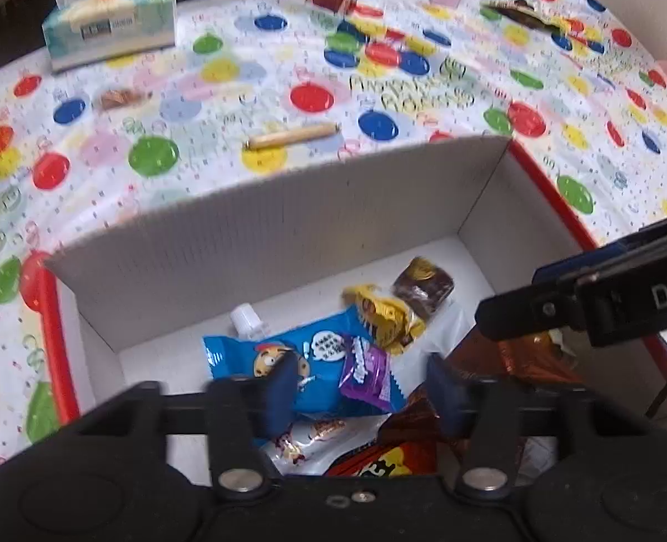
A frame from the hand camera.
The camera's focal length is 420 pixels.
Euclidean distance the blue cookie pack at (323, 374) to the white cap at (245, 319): 2.8in
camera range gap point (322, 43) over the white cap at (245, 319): 8.2in
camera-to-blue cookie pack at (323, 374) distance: 7.5in
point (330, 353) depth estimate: 7.8in
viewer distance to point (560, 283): 4.6in
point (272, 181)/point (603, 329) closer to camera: Point (603, 329)
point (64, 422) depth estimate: 4.8in
